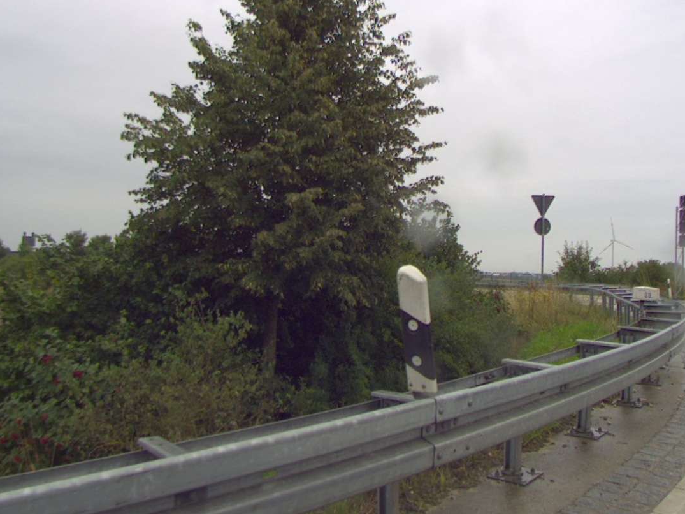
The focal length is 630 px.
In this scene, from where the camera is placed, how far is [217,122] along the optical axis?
27.8 feet

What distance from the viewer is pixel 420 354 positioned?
10661 millimetres

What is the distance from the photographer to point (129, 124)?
27.7ft

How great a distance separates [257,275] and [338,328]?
9.13 feet

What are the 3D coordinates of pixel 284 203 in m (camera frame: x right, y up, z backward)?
(-0.75, 0.67, -8.10)

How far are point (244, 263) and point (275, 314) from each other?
302 cm

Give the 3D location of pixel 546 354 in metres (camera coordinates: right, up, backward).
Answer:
(3.58, -1.64, -11.37)

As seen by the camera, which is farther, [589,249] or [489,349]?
[589,249]

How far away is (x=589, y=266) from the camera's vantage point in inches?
1890

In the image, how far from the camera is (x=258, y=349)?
26.2ft

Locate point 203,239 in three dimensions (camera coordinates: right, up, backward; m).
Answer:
(-2.15, 0.26, -9.66)

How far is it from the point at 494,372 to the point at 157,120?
719 cm

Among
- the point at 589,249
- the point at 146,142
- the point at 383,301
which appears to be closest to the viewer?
the point at 146,142

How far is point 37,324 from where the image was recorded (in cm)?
890

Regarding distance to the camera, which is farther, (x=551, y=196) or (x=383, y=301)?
(x=551, y=196)

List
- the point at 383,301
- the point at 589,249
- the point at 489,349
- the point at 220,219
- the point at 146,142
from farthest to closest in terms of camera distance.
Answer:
1. the point at 589,249
2. the point at 489,349
3. the point at 383,301
4. the point at 220,219
5. the point at 146,142

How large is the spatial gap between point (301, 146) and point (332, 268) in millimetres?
1697

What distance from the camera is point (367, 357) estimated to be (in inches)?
404

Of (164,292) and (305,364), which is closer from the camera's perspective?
(164,292)

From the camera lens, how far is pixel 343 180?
8591mm

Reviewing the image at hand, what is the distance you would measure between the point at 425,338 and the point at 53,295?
578cm

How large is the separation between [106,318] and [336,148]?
13.9 ft

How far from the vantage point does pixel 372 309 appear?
10.1m
